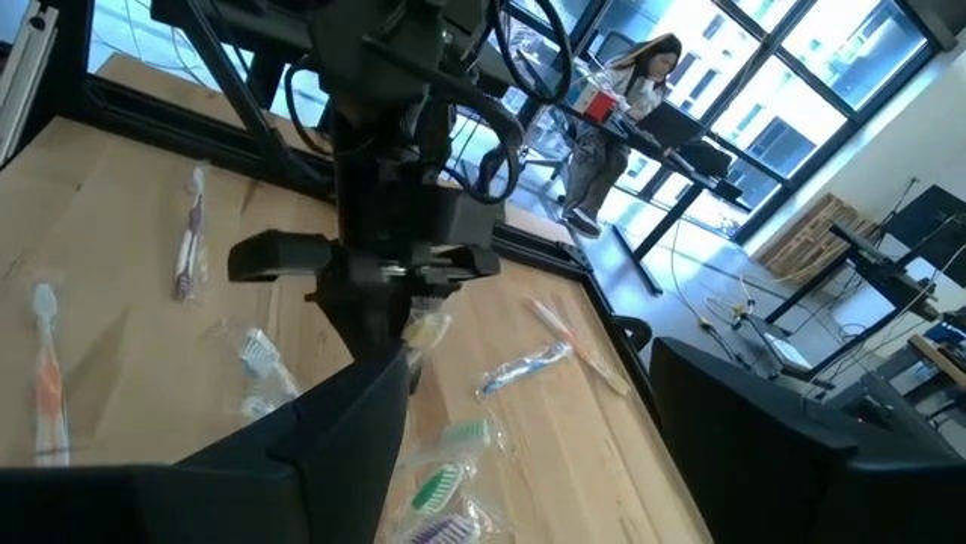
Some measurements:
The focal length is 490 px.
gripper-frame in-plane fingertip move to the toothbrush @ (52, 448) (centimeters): left 28.1, down 14.9
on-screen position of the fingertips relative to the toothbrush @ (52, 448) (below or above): above
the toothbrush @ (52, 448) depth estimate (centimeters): 29.6
